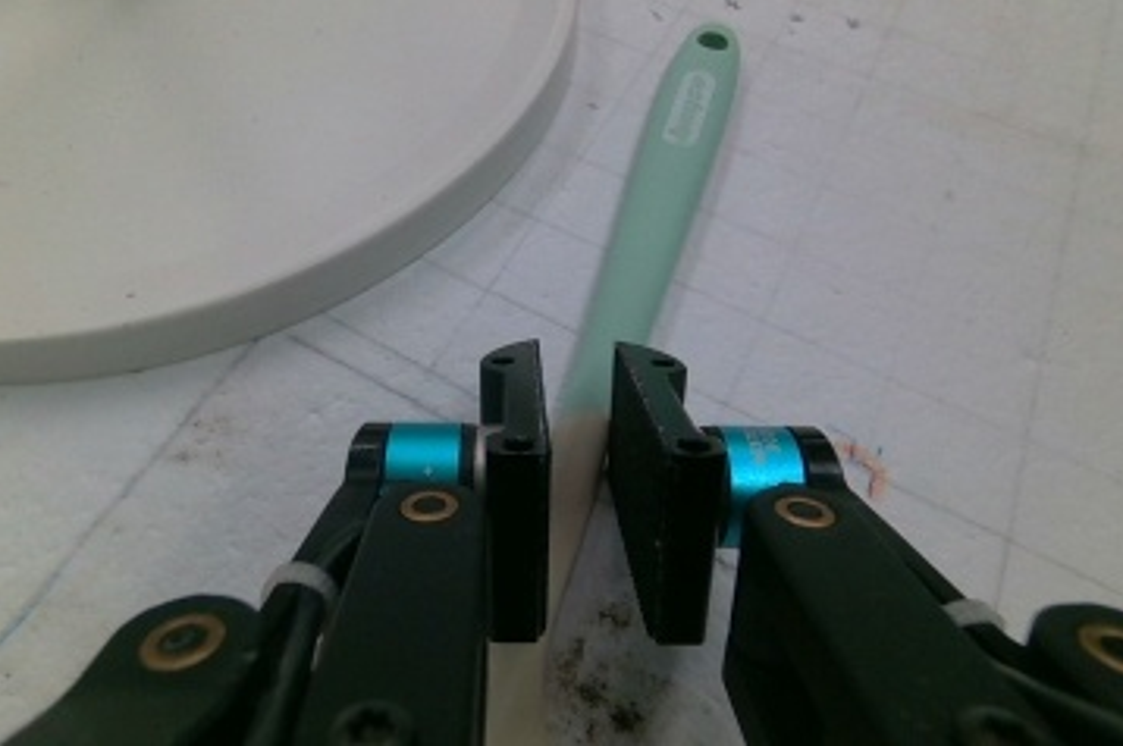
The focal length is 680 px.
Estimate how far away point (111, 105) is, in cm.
13.5
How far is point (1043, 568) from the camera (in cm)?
10.4
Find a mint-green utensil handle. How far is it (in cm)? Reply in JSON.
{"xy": [697, 86], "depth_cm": 15.1}
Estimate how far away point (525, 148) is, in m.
0.141
